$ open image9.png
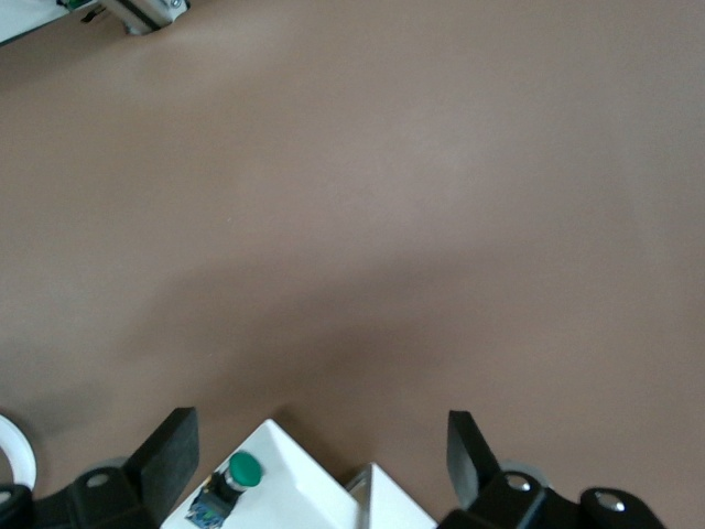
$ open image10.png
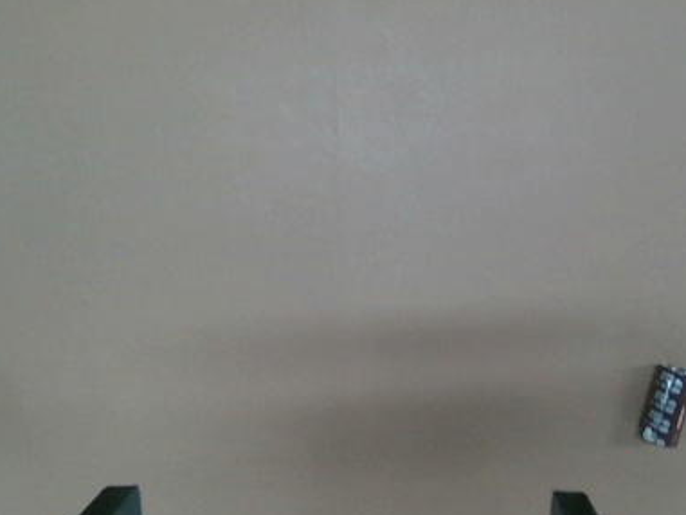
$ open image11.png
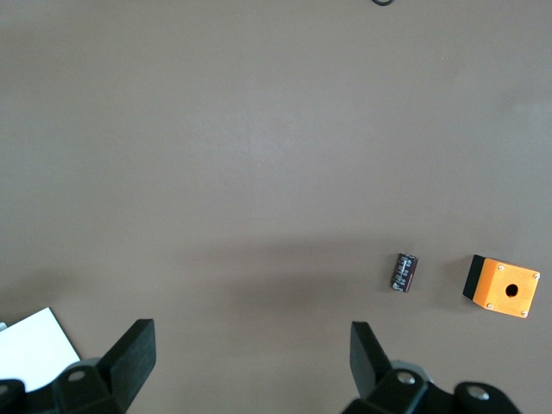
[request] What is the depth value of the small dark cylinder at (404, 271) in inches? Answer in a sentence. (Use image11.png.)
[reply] The image puts the small dark cylinder at (404, 271) at a depth of 22.1 inches.
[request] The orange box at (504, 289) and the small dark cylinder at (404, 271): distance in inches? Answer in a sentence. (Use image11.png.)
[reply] The actual distance between the orange box at (504, 289) and the small dark cylinder at (404, 271) is close to 6.1 inches.
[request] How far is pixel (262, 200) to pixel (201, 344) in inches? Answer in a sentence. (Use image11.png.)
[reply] The direct distance between pixel (262, 200) and pixel (201, 344) works out to 11.2 inches.
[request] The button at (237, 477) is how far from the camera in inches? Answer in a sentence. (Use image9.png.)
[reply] The camera sees the button at (237, 477) at a depth of 16.3 inches.
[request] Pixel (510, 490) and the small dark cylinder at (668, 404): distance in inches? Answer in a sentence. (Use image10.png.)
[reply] From pixel (510, 490) to the small dark cylinder at (668, 404) it is 5.8 inches.
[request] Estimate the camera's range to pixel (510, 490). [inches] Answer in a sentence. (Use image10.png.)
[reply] The z-distance from the camera to pixel (510, 490) is 22.6 inches.
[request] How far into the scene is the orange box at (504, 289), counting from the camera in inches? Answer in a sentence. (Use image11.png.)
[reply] The orange box at (504, 289) is at a depth of 20.9 inches.
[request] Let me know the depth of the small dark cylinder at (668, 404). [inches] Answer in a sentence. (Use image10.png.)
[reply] The small dark cylinder at (668, 404) is at a depth of 20.9 inches.
